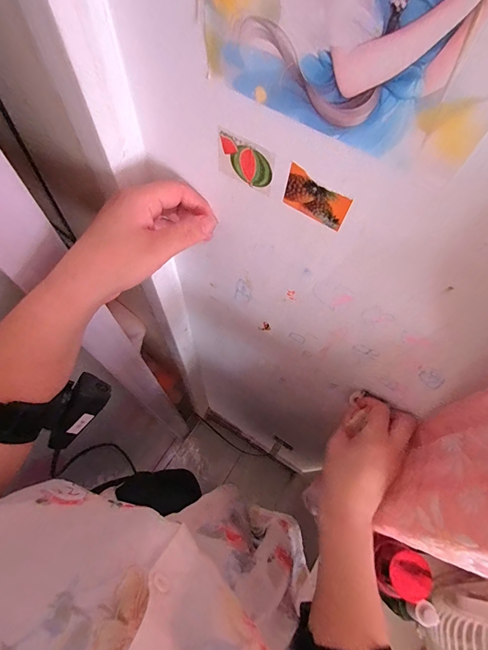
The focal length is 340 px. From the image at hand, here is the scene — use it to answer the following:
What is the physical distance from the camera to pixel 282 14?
156 mm

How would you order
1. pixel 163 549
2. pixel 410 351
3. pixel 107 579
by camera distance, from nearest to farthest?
1. pixel 107 579
2. pixel 163 549
3. pixel 410 351

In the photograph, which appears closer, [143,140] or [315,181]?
[315,181]

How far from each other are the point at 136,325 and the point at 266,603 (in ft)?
1.393

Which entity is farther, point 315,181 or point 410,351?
point 410,351

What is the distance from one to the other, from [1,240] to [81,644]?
240mm

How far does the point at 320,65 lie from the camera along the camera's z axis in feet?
0.535

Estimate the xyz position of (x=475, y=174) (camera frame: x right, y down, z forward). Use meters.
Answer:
(0.108, -0.071, 0.160)

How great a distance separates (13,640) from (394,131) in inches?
11.97

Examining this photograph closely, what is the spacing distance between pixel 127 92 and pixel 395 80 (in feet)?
0.594

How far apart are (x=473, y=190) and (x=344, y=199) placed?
0.231 ft

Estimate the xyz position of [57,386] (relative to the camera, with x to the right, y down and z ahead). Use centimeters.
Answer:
(-15.3, 5.1, 28.4)

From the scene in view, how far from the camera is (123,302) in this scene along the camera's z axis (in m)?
0.570

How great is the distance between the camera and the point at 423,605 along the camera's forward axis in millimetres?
393

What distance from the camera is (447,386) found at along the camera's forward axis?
30.4 cm

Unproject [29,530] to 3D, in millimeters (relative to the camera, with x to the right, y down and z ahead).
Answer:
(-139, 133, 224)

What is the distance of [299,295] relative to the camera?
0.333 meters

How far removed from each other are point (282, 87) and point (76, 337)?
0.719 ft

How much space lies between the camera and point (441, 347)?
0.893 feet

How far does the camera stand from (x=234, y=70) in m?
0.189

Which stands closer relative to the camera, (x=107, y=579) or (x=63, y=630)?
(x=63, y=630)

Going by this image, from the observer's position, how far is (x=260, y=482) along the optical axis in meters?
1.187

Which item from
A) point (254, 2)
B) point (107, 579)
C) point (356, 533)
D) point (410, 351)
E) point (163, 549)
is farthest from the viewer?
point (356, 533)
